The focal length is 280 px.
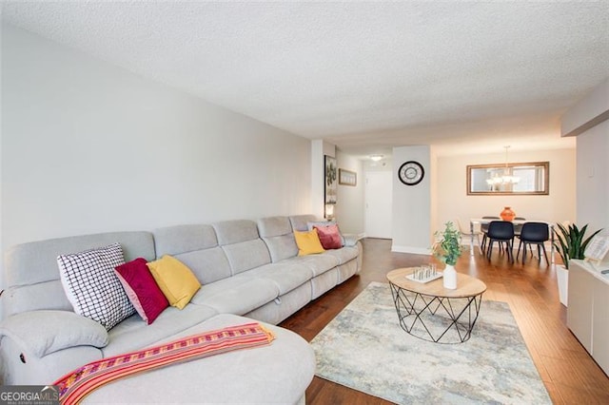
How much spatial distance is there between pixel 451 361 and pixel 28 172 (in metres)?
3.21

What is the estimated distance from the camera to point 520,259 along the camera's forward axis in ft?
17.8

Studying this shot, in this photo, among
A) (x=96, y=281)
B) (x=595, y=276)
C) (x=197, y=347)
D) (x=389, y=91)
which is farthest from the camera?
(x=389, y=91)

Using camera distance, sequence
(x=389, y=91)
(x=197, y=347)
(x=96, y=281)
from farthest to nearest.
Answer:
(x=389, y=91) → (x=96, y=281) → (x=197, y=347)

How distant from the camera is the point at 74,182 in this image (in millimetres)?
2088

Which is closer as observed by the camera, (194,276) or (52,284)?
(52,284)

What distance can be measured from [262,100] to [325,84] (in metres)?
0.81

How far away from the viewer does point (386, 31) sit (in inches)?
72.2

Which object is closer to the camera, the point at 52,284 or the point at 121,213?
the point at 52,284

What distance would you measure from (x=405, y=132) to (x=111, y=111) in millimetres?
4064

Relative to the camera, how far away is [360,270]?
15.1 feet

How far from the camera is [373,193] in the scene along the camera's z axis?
8180 mm

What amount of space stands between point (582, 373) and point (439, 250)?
48.0 inches

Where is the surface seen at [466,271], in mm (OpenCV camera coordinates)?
(2614, 1112, 4570)

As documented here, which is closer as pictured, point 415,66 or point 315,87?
point 415,66

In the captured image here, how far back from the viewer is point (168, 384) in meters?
1.15

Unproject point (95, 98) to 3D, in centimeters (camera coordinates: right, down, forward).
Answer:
(-164, -82, 222)

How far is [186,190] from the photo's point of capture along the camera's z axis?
2932 mm

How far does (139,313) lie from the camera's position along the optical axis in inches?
72.2

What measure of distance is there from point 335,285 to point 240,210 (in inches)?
62.5

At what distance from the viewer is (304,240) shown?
151 inches

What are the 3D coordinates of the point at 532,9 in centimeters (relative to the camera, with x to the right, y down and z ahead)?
(131, -111, 163)

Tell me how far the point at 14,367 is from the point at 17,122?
4.77ft
